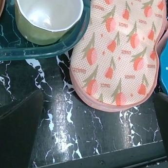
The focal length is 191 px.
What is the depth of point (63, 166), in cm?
32.3
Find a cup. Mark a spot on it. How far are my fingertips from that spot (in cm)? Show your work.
Where the fingertips would meet: at (99, 96), depth ≈ 14.9 cm
Cup: at (47, 4), depth ≈ 30.4 cm
Forward = object depth - fingertip depth = 30.4 - 14.9 = 15.5 cm
Right of the fingertips ≈ -8.5 cm
Down from the fingertips ≈ -12.7 cm
Total distance = √(forward² + right² + down²) = √(15.5² + (-8.5)² + (-12.7)²) = 21.8 cm
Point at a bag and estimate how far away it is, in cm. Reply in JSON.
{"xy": [117, 45], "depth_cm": 35.0}
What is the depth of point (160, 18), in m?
0.422
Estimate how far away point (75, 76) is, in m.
0.302
